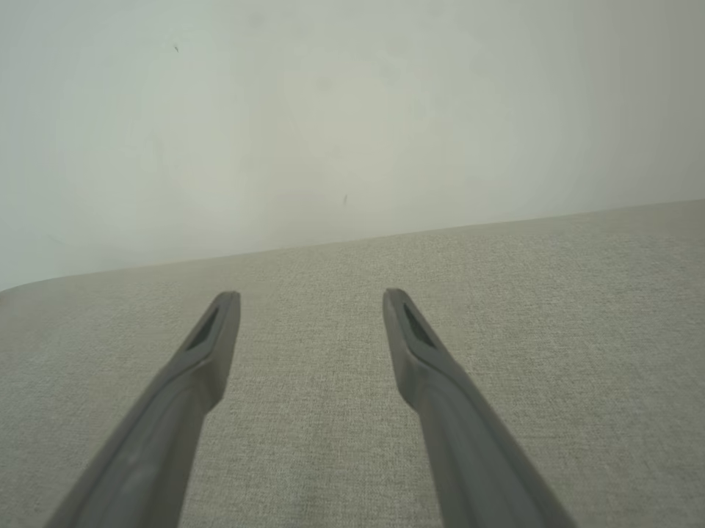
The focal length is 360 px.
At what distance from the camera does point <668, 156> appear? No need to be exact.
47 cm.
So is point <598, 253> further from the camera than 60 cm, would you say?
No.
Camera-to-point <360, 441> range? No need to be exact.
17 cm.
